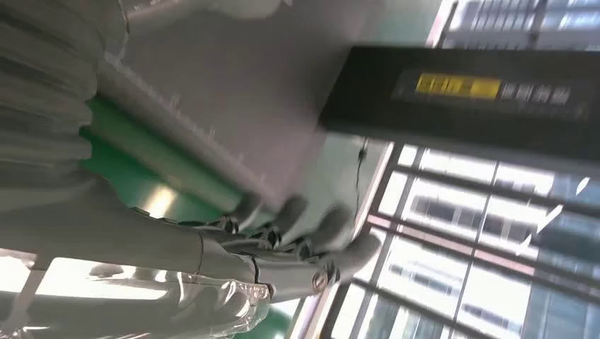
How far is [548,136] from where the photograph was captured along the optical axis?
0.260 meters

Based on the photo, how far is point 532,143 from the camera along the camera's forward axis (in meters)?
0.263

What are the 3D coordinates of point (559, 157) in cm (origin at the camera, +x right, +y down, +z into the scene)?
(21.7, -1.3, 25.2)

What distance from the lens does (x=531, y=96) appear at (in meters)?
0.278

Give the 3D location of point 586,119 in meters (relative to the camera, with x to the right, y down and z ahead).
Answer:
(0.242, -0.046, 0.254)

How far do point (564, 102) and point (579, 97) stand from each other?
11 mm

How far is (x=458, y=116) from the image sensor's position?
0.976ft

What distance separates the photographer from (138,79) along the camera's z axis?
0.626 ft

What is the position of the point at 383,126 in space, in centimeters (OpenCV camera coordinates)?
(9.1, -5.1, 32.6)

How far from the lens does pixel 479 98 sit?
0.973ft

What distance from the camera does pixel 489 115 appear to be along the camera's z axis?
0.941 feet

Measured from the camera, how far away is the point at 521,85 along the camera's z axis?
0.938 ft

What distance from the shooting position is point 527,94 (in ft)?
0.921
